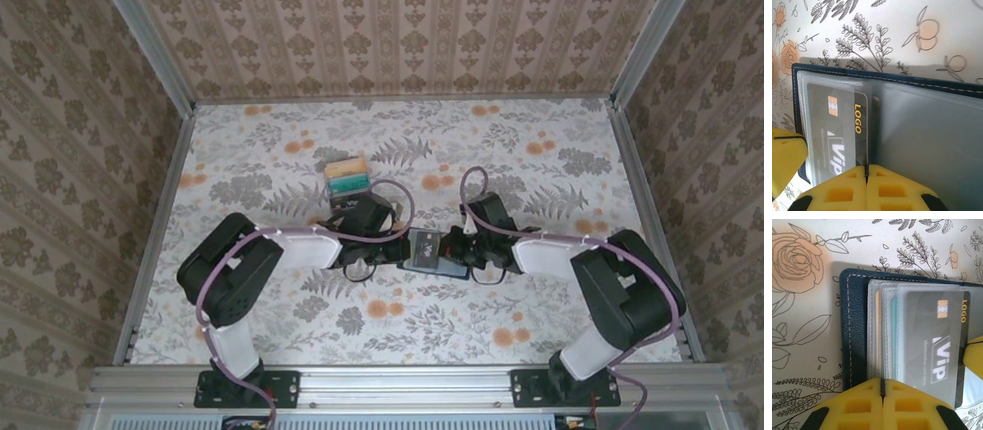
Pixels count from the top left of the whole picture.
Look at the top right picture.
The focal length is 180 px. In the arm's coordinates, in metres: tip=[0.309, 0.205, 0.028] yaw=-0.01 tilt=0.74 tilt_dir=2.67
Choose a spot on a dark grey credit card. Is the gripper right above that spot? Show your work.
Dark grey credit card: at (833, 130)
Where the gripper would land: (879, 165)
Error right in the picture ≈ -0.025 m
Error up in the picture ≈ 0.021 m
Picture right, in the arm's axes = (cos(yaw), sin(yaw)) = (cos(-0.01), sin(-0.01)) = (1.000, -0.010)
Picture up, in the arm's axes = (-sin(yaw), cos(yaw)) = (0.010, 1.000)
Move = error right * picture right + error up * picture up = -0.025 * (1.000, -0.010) + 0.021 * (0.010, 1.000) = (-0.025, 0.021) m
Target = tip + move = (0.309, 0.205) + (-0.025, 0.021) = (0.284, 0.226) m
Length of the move = sqrt((-0.025)^2 + 0.021^2) = 0.033 m
Lined up (within 0.02 m)? 0.033 >= 0.02, so no
